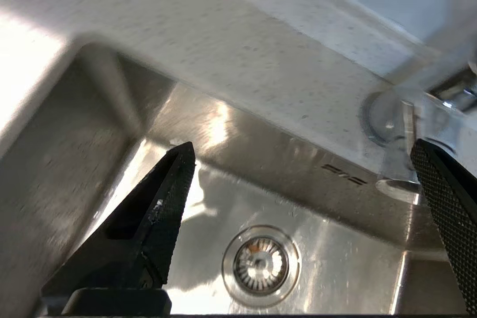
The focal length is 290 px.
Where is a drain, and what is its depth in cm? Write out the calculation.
Pixel: (260, 261)
Endpoints: (222, 266), (299, 266)
Apparent size = 299 - 222 = 77 px
True size ~ 11.6 cm
Depth = focal length * true size / apparent size = 290 * 11.6 / 77 = 43.7 cm
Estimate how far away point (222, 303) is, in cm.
39.9
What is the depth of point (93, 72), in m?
0.242
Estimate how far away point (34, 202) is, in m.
0.258
